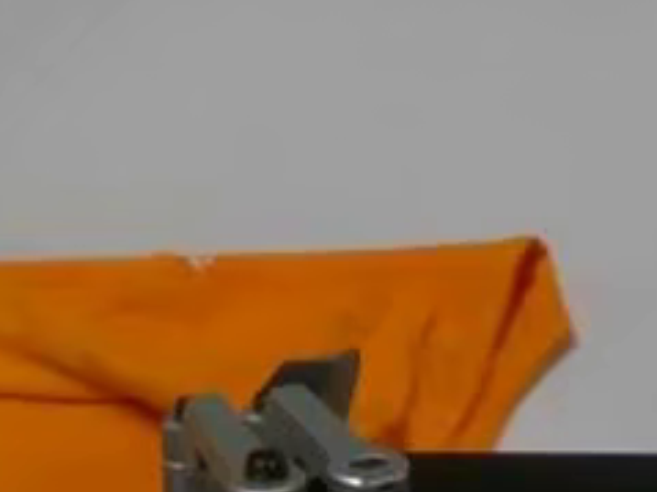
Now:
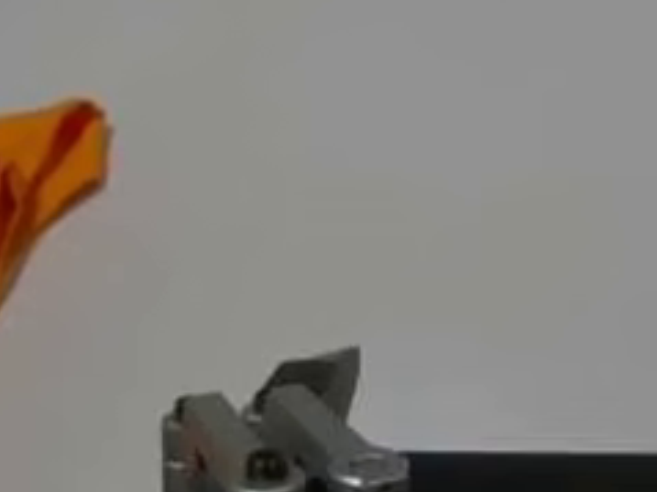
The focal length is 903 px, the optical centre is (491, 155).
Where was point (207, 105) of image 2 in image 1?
[249, 196]
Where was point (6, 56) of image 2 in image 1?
[63, 129]
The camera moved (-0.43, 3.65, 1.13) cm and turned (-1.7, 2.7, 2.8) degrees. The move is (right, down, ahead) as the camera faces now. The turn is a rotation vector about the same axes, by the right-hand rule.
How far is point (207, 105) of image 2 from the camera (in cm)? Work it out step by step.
In image 1: (249, 196)
Lens distortion: small
Corrected for the turn = (249, 196) rotated by (1.7, -2.7, -2.8) degrees = (205, 183)
Disparity in y = 183 - 105 = 78 px
Pixels from centre = 183 - 155 = 28 px
Depth = (focal length × move down - pixels from centre × move ahead) / disparity = (903 × 3.65 - 28 × 1.13) / 78 = (3295.95 - 31.64) / 78 = 3264.31 / 78 = 41.9 cm
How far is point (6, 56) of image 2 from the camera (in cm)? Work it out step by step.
In image 1: (63, 129)
Lens distortion: small
Corrected for the turn = (63, 129) rotated by (1.7, -2.7, -2.8) degrees = (8, 124)
Disparity in y = 124 - 56 = 68 px
Pixels from centre = 124 - 155 = -31 px
Depth = (focal length × move down - pixels from centre × move ahead) / disparity = (903 × 3.65 - (-31) × 1.13) / 68 = (3295.95 - (-35.03)) / 68 = 3330.98 / 68 = 49.0 cm
